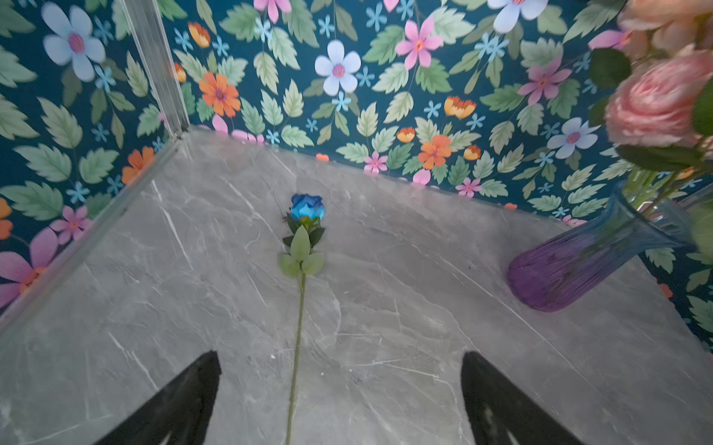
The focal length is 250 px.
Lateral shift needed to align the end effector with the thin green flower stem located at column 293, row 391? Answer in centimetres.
left: 5.9 cm

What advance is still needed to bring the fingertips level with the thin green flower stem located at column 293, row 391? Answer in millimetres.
134 mm

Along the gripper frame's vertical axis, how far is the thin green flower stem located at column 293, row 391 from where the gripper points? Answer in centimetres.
down: 23.2 cm

